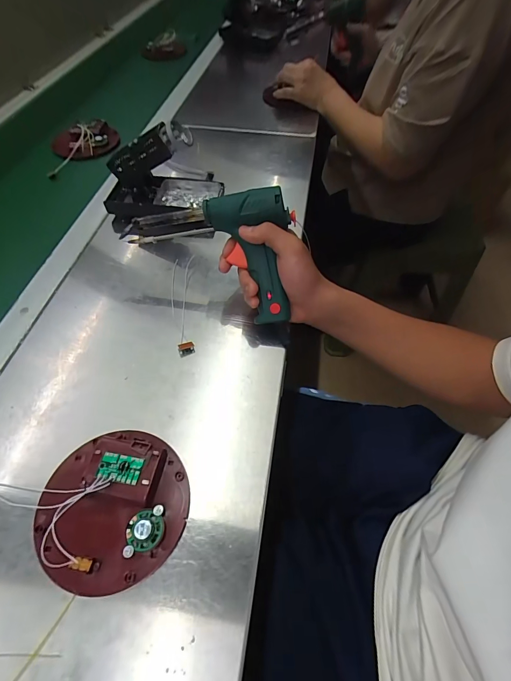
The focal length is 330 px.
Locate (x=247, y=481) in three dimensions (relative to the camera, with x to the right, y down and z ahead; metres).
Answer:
(-0.007, 0.126, 0.300)

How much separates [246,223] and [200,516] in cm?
28.2

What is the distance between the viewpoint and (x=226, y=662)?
0.759 feet

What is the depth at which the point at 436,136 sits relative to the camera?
544mm

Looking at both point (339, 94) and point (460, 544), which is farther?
point (339, 94)

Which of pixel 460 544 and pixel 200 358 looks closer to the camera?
pixel 460 544

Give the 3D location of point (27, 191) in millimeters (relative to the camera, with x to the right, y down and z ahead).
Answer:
(-472, -308, 691)

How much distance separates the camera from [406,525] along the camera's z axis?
0.346 meters

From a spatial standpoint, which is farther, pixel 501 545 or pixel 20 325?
pixel 20 325

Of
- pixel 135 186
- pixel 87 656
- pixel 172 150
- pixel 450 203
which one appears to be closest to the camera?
pixel 87 656

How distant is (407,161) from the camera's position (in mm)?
587

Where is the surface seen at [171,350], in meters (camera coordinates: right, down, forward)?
(-0.095, 0.012, 0.378)

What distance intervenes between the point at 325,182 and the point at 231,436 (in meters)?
0.678

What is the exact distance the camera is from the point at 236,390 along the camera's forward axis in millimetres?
349

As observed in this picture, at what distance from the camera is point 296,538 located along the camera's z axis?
38.7cm

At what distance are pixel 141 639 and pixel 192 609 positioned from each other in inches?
1.52

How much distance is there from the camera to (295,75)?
2.097 feet

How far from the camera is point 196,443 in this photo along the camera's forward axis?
31.2 centimetres

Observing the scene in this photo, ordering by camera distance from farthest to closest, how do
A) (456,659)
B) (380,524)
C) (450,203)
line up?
(450,203), (380,524), (456,659)

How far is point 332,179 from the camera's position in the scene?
2.571 ft

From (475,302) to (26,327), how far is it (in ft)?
6.071

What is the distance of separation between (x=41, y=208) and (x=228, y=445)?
2.355ft

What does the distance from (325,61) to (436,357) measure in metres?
0.729
